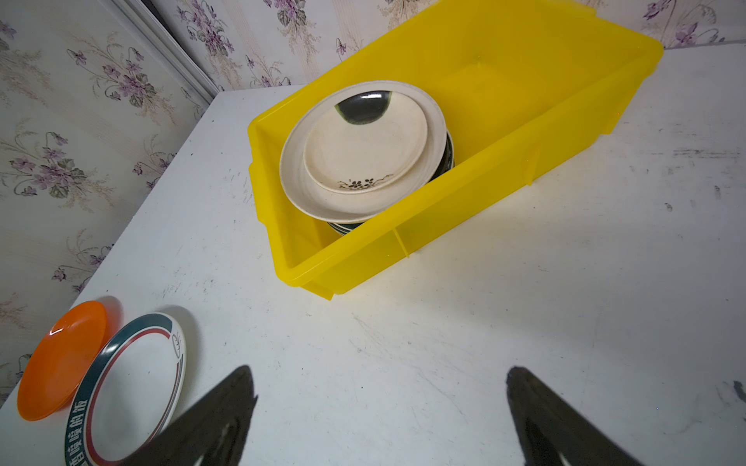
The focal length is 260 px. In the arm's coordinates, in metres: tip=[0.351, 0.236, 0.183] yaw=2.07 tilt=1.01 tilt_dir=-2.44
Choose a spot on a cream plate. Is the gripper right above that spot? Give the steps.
Cream plate: pixel (366, 139)
Spot straight below the gripper: (435, 384)
Error right in the image ≈ -0.049 m
Error up in the image ≈ 0.251 m
Image right, in the arm's axes = (cos(yaw), sin(yaw)) = (cos(2.07), sin(2.07)) = (-0.479, 0.878)
Image up, in the arm's axes = (-sin(yaw), cos(yaw)) = (-0.878, -0.479)
Move = error right * image right + error up * image up = -0.049 * (-0.479, 0.878) + 0.251 * (-0.878, -0.479) = (-0.197, -0.163) m
New position = tip + move = (0.351, 0.236) + (-0.197, -0.163) = (0.154, 0.073) m
Length of the move = sqrt((-0.197)^2 + (-0.163)^2) = 0.256 m
Lined up (within 0.02 m)? 0.256 >= 0.02, so no
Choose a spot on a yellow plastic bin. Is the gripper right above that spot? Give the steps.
Yellow plastic bin: pixel (532, 73)
Spot straight below the gripper: (435, 384)
Error right in the image ≈ 0.160 m
Error up in the image ≈ 0.317 m
Image right, in the arm's axes = (cos(yaw), sin(yaw)) = (cos(2.07), sin(2.07)) = (-0.479, 0.878)
Image up, in the arm's axes = (-sin(yaw), cos(yaw)) = (-0.878, -0.479)
Move = error right * image right + error up * image up = 0.160 * (-0.479, 0.878) + 0.317 * (-0.878, -0.479) = (-0.355, -0.011) m
New position = tip + move = (0.351, 0.236) + (-0.355, -0.011) = (-0.004, 0.225) m
Length of the move = sqrt((-0.355)^2 + (-0.011)^2) = 0.355 m
Lined up (within 0.02 m)? 0.355 >= 0.02, so no
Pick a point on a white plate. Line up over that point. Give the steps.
White plate: pixel (338, 207)
Spot straight below the gripper: (435, 384)
Error right in the image ≈ -0.083 m
Error up in the image ≈ 0.165 m
Image right, in the arm's axes = (cos(yaw), sin(yaw)) = (cos(2.07), sin(2.07)) = (-0.479, 0.878)
Image up, in the arm's axes = (-sin(yaw), cos(yaw)) = (-0.878, -0.479)
Move = error right * image right + error up * image up = -0.083 * (-0.479, 0.878) + 0.165 * (-0.878, -0.479) = (-0.105, -0.152) m
New position = tip + move = (0.351, 0.236) + (-0.105, -0.152) = (0.246, 0.084) m
Length of the move = sqrt((-0.105)^2 + (-0.152)^2) = 0.185 m
Lined up before the move (within 0.02 m)? 0.185 >= 0.02, so no
